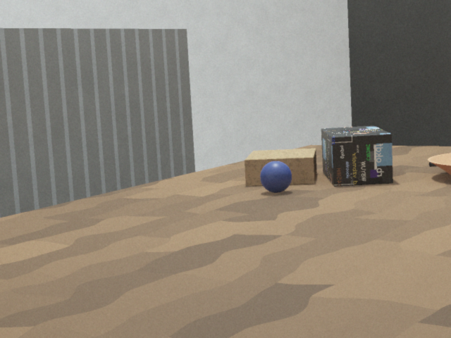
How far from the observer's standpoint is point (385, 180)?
105.0 centimetres

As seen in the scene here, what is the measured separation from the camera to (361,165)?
104.8 cm

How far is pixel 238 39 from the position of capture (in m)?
3.994

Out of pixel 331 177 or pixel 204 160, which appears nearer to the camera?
pixel 331 177

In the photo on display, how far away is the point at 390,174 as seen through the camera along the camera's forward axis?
1049 mm

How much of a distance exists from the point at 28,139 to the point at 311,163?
533 mm

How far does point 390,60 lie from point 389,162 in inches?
26.96

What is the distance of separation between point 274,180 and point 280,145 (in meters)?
3.182

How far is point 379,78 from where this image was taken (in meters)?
1.703

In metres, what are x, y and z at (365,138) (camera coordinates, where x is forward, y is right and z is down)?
(1.044, 0.178, -0.039)

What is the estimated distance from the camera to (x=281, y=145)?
164.63 inches

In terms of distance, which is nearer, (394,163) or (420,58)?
(394,163)

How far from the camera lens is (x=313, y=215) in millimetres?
864

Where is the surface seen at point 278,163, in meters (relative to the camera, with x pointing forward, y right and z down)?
(1.016, 0.066, -0.007)

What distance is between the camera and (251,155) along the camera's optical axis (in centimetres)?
112.7

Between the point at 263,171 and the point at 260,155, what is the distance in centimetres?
11.6

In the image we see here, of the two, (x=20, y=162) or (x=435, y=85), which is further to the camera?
(x=435, y=85)

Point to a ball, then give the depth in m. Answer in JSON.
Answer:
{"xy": [275, 177], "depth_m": 1.007}
